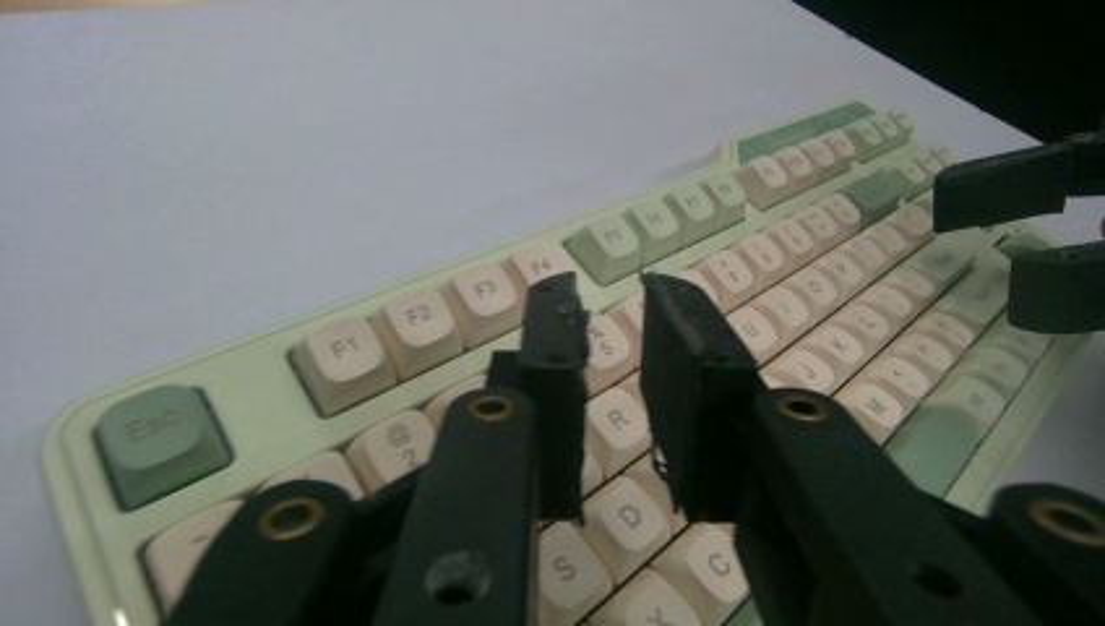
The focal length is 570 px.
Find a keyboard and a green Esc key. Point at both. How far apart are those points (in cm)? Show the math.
Keyboard: pixel (858, 298), depth ≈ 19.4 cm
Green Esc key: pixel (162, 444), depth ≈ 10.3 cm
Difference in the image plane ≈ 17.9 cm
Depth difference = 19.4 − 10.3 = 9.1 cm
Straight-line distance = √(difference in the image plane² + depth difference²) = √(17.9² + 9.1²) = 20.1 cm
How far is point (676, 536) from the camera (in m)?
0.127
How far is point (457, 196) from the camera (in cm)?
22.7
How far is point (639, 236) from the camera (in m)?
0.179
